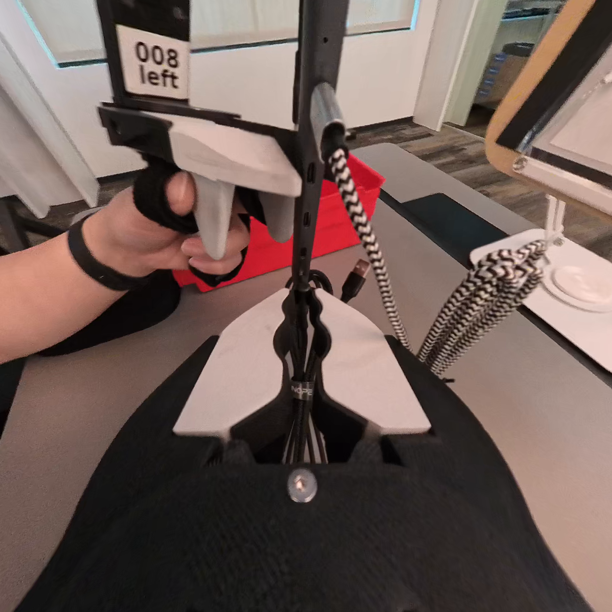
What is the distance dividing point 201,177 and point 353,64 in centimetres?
322.7

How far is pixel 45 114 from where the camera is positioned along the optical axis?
1.768 meters

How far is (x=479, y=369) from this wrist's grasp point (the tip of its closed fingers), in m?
0.240

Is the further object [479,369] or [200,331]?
[200,331]

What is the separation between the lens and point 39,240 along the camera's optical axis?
1.745 metres

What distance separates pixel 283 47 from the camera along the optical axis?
2.141 metres

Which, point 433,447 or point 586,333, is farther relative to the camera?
point 586,333

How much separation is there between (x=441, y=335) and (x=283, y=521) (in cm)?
8.6

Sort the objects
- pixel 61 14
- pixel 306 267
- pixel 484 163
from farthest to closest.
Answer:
1. pixel 484 163
2. pixel 61 14
3. pixel 306 267

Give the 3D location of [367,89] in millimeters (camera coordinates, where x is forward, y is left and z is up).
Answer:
(2598, -621, 2194)

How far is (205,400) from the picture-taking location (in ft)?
0.234

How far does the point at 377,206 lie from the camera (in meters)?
0.490

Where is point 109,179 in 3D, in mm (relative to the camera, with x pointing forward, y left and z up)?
(2299, 1756, 1134)

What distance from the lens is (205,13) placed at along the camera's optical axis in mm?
1899

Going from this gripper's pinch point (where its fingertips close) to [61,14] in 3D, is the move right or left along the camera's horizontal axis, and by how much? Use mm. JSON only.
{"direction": "left", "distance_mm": 1568}

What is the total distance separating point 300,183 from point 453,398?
84mm

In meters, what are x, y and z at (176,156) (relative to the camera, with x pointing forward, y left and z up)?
(0.103, 0.052, 0.060)

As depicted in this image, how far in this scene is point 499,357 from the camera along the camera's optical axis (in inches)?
11.15

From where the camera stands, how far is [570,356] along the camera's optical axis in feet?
0.914

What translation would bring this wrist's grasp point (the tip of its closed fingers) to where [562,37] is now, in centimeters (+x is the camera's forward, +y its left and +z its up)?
(10.2, -24.8, 25.1)

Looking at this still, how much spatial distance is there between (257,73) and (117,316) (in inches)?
107.74

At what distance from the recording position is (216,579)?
3.9 centimetres

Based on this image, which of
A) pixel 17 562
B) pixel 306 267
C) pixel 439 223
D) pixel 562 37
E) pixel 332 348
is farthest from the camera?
pixel 439 223

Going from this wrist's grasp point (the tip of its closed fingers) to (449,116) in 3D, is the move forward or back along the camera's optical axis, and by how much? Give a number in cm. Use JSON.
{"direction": "forward", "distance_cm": 276.3}

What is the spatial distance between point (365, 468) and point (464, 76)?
3.870 metres

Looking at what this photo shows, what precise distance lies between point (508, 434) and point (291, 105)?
3007mm

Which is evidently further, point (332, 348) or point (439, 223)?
point (439, 223)
